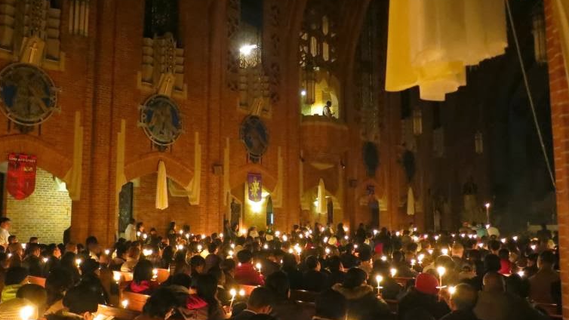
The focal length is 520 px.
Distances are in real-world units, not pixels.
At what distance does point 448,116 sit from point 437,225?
6.66 metres

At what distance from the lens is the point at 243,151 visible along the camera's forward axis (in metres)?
19.9

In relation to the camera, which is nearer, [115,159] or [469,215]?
[115,159]

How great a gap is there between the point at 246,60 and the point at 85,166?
26.5ft

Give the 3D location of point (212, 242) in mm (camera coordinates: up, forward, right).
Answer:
(-1976, 12448, -1725)

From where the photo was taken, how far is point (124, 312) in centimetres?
594

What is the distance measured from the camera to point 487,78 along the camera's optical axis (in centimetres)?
3195

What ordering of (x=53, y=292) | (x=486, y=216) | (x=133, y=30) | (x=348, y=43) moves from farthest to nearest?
(x=486, y=216)
(x=348, y=43)
(x=133, y=30)
(x=53, y=292)

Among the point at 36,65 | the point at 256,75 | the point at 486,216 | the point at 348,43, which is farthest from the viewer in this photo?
the point at 486,216

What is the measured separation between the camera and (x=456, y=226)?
32576 millimetres

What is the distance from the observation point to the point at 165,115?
17042 millimetres

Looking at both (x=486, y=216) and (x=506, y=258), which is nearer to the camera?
(x=506, y=258)

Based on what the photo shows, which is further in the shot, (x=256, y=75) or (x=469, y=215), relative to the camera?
(x=469, y=215)

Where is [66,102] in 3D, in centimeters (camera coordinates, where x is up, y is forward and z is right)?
(162, 1456, -614)

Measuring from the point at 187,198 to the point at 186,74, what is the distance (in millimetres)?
4959

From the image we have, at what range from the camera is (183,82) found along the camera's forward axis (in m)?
17.6

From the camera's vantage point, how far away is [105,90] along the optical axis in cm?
1542

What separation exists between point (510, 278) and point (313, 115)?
635 inches

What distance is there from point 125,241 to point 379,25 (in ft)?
64.8

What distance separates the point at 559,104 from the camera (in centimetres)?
377

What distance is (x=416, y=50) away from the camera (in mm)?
2867

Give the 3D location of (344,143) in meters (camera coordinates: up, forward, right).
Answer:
(0.75, 23.34, 2.65)

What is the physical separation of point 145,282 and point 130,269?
1.81 m
